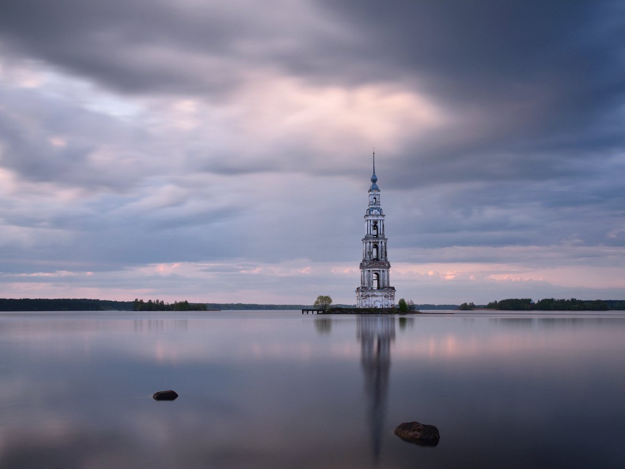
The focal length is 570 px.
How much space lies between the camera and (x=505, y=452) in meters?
16.4

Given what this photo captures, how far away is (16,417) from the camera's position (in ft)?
71.4

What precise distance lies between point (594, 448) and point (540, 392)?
9.99m

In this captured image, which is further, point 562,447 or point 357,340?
point 357,340

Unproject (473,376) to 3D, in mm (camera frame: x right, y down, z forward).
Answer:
(9121, 8077, 31924)

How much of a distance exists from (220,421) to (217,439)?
2.67 metres

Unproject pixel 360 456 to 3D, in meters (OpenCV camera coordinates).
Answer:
(1.36, 6.27, 15.93)

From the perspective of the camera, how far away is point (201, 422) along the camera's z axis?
804 inches

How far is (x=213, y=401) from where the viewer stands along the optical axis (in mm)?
24829

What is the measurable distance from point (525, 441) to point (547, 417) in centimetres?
409

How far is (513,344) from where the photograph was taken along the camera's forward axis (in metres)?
55.2

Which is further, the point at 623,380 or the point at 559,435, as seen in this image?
the point at 623,380

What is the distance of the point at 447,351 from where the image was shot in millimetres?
48069

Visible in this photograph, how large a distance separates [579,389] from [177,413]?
19217mm

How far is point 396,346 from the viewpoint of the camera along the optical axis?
170 feet

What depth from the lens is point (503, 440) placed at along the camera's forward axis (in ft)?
58.0

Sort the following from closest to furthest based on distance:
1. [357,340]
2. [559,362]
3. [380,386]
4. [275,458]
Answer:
1. [275,458]
2. [380,386]
3. [559,362]
4. [357,340]

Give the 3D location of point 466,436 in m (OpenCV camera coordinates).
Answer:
(4.97, 6.52, 18.19)

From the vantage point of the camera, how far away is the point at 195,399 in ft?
82.7

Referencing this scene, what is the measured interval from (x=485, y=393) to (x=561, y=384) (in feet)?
18.5

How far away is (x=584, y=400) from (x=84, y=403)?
21.8 metres

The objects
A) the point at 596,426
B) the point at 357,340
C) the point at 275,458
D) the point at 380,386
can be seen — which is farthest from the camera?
the point at 357,340

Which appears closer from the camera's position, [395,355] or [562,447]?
[562,447]
